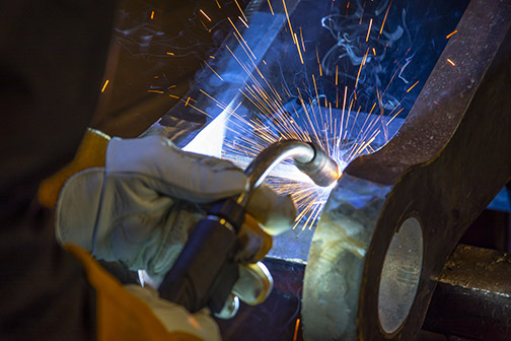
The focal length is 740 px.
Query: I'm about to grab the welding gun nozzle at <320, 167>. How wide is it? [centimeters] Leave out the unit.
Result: 3
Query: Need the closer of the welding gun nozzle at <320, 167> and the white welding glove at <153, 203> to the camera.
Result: white welding glove
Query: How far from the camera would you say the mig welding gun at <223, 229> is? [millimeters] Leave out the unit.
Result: 547
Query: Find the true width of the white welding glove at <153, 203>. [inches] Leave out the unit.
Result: 5
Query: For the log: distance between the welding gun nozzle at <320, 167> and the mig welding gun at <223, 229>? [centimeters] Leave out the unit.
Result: 18
